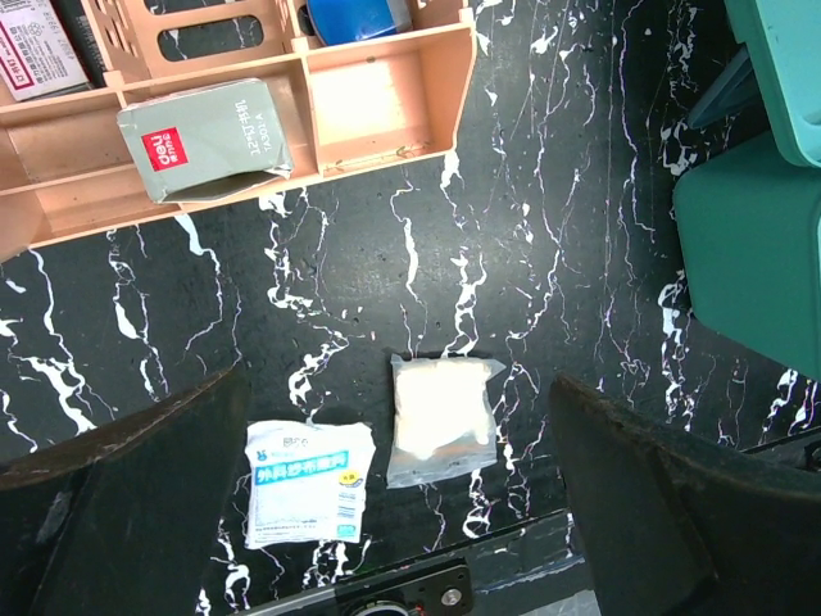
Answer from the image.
<question>In this wrist-cam shot, is the white gauze pack at 309,469 on the left or the right side of the fingers? Answer in a sentence.</question>
<answer>To bring the tool in line with the white gauze pack at 309,469, nudge it left.</answer>
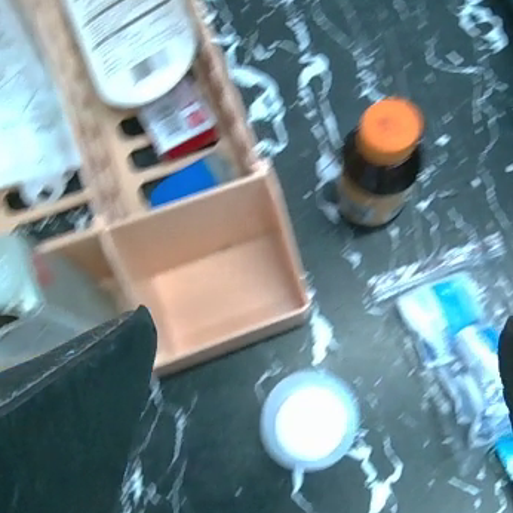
<question>In this wrist-cam shot, is the orange cap at 392,122 on the left or the right side of the fingers? Answer in a sentence.</question>
<answer>To bring the tool in line with the orange cap at 392,122, nudge it right.</answer>
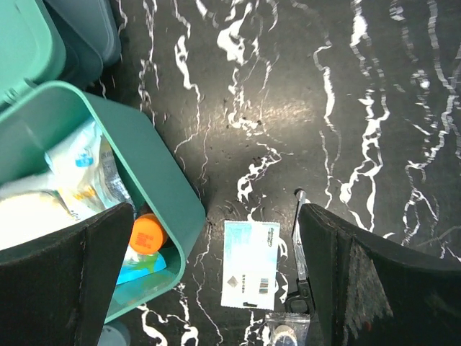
<question>In this wrist-cam shot, is the orange cap at 149,237 on the left or the right side of the fingers? Answer in a sentence.</question>
<answer>To bring the tool in line with the orange cap at 149,237, nudge it left.</answer>
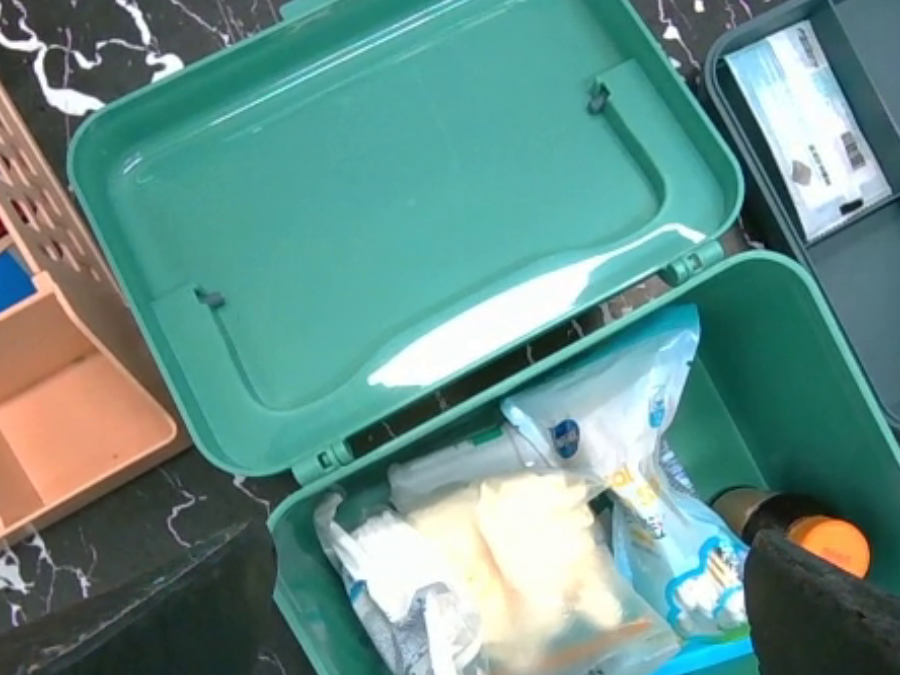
<question>In this wrist-cam shot, is the orange cap at 834,540 on the left or the right side of the fingers? Answer in a sentence.</question>
<answer>To bring the tool in line with the orange cap at 834,540, nudge it right.</answer>
